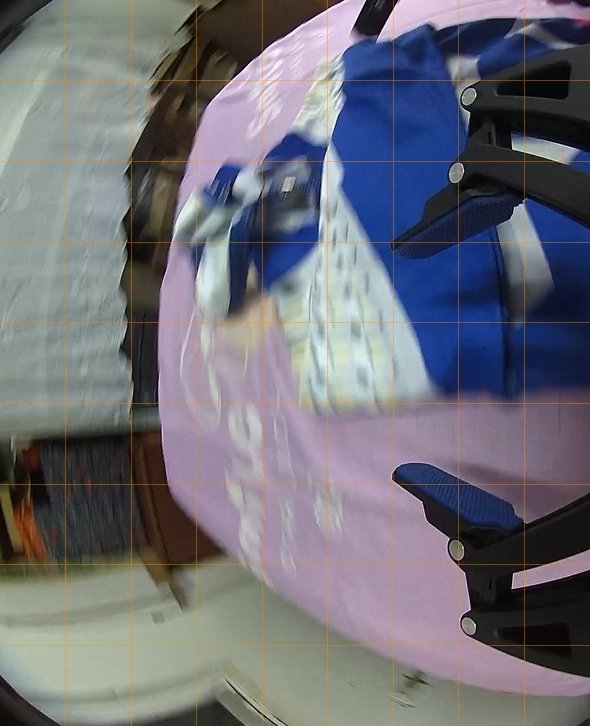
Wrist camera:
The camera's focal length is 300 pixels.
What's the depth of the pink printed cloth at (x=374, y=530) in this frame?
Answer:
~19 centimetres
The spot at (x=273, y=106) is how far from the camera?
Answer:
~30 centimetres
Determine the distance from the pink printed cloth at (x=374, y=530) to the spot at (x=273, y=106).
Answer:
~49 centimetres
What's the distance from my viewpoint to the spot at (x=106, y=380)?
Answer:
~81 centimetres
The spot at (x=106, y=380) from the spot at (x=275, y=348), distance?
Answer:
~80 centimetres
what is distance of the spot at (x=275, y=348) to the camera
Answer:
~27 centimetres
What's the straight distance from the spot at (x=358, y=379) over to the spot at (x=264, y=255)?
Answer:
~14 centimetres
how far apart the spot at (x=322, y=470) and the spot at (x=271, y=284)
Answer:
~16 centimetres
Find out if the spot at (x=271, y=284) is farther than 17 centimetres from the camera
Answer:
yes
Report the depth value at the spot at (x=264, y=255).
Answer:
~26 centimetres
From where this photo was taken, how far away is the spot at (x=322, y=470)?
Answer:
~23 centimetres
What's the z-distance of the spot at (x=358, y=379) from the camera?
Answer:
~20 centimetres
